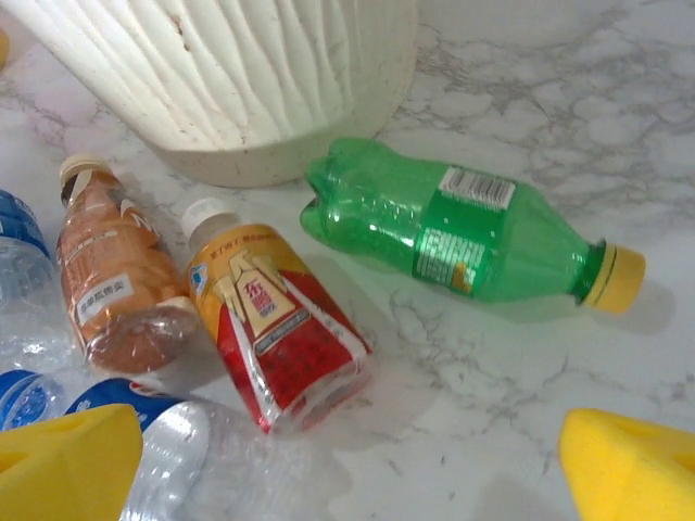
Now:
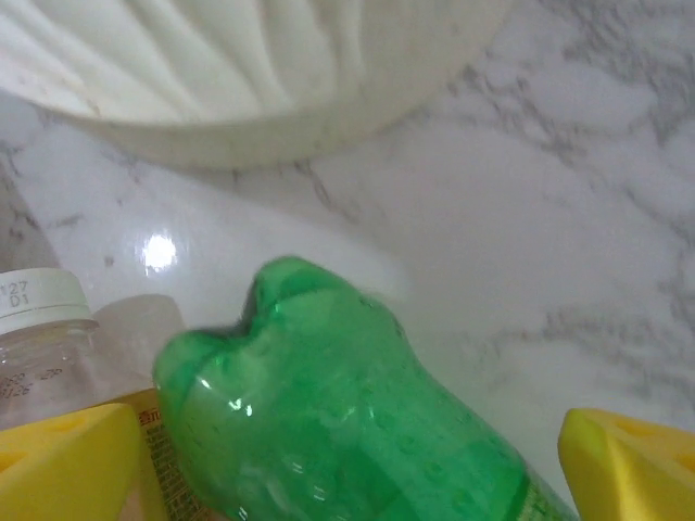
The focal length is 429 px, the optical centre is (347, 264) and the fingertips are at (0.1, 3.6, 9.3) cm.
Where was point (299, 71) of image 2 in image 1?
[329, 103]
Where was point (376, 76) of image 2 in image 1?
[358, 106]
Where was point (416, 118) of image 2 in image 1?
[381, 134]
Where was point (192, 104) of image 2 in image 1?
[287, 126]
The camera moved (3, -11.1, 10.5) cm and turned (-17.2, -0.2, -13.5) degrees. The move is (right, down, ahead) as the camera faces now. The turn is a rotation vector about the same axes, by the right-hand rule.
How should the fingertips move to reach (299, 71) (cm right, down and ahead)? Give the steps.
Same point in image 1: (329, 103)
Lens distortion: small
Without the rotation = (329, 103) rotated by (17.2, 0.2, 13.5) degrees = (390, -67)
Disparity in y = -67 - 71 = -138 px
Pixels from centre = -67 - 264 = -331 px
Depth = (focal length * move down - pixels from centre * move ahead) / disparity = (429 * (-11.1) - (-331) * 10.5) / (-138) = (-4761.9 - (-3475.5)) / (-138) = -1286.4 / (-138) = 9.3 cm
Right of the camera = (x - centre x) * depth / focal length = (299 - 347) * 9.3 / 429 = -1.0 cm
Down from the camera = (y - centre y) * depth / focal length = (71 - 264) * 9.3 / 429 = -4.2 cm
From the fingertips = (right, down, depth) - fingertips = (-1.0, -4.2, 9.3) - (0.1, 3.6, 9.3) = (-1.1, -7.8, 0.0) cm
Would closing now pinch that exact spot? no
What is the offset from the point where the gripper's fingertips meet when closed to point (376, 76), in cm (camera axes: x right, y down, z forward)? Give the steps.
Same point in image 1: (358, 106)
Lens distortion: small
Without the rotation = (358, 106) rotated by (17.2, 0.2, 13.5) degrees = (422, -54)
Disparity in y = -54 - 76 = -130 px
Pixels from centre = -54 - 264 = -318 px
Depth = (focal length * move down - pixels from centre * move ahead) / disparity = (429 * (-11.1) - (-318) * 10.5) / (-130) = (-4761.9 - (-3339)) / (-130) = -1422.9 / (-130) = 10.9 cm
Right of the camera = (x - centre x) * depth / focal length = (376 - 347) * 10.9 / 429 = 0.7 cm
Down from the camera = (y - centre y) * depth / focal length = (76 - 264) * 10.9 / 429 = -4.8 cm
From the fingertips = (right, down, depth) - fingertips = (0.7, -4.8, 10.9) - (0.1, 3.6, 9.3) = (0.6, -8.4, 1.6) cm
Would closing now pinch that exact spot? no
